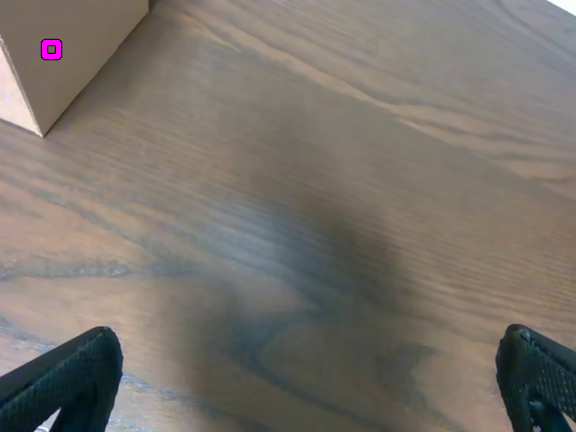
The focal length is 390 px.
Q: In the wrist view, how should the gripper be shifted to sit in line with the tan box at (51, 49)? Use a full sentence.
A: Along its own axes, the gripper should go toward the tan box at (51, 49) by 13.3 cm left and 6.6 cm up.
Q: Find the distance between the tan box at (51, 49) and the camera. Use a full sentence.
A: The range from the camera to the tan box at (51, 49) is 20.1 cm.
